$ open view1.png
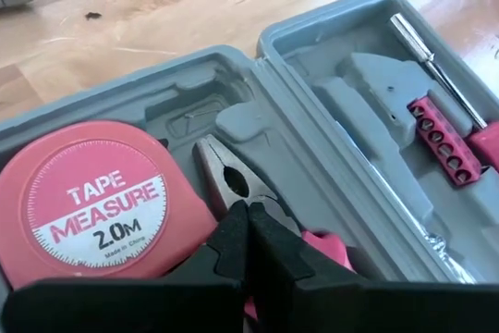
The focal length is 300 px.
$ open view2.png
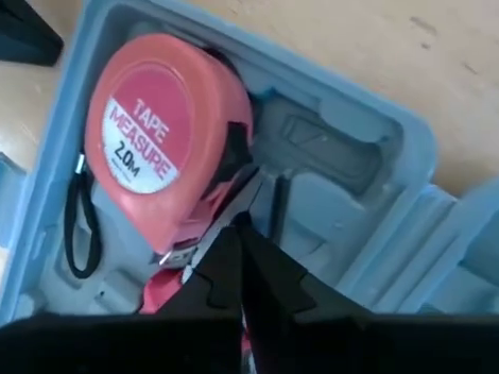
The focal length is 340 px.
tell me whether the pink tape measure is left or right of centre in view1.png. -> left
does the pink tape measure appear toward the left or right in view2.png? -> left
